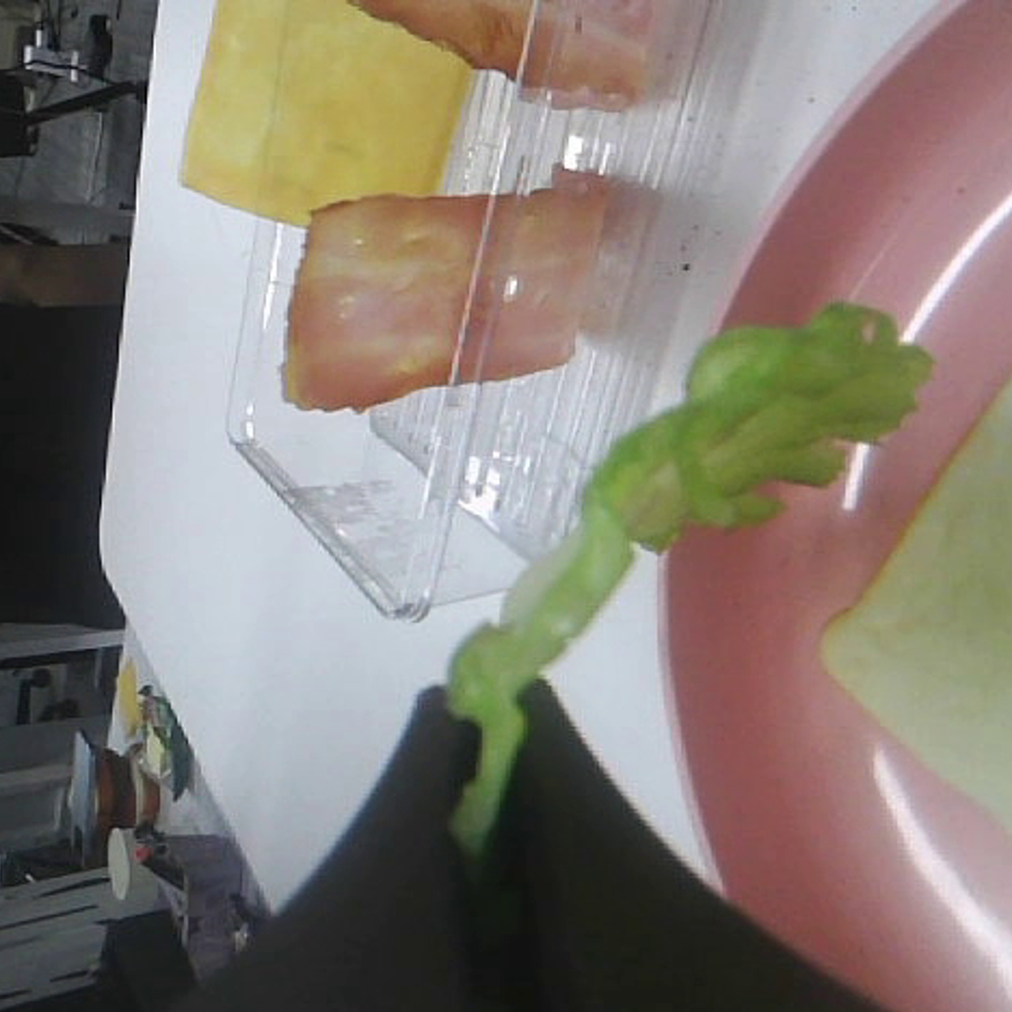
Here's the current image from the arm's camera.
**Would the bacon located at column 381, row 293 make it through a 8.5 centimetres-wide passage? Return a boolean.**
true

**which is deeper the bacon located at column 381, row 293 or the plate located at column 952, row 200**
the bacon

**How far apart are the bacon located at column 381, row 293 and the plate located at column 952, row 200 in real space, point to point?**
10.7 centimetres

